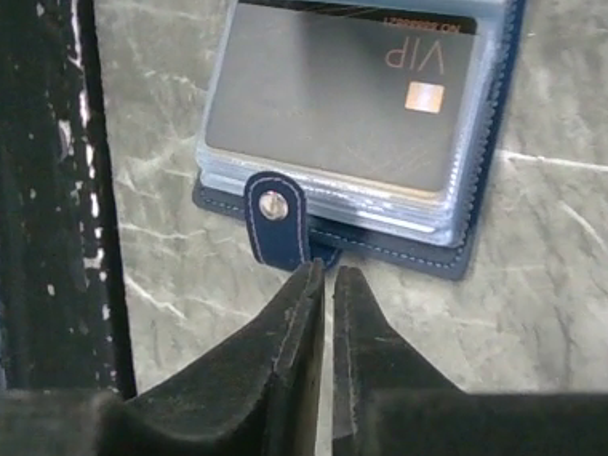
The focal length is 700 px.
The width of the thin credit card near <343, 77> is 54mm.
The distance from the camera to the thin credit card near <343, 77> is 221mm.
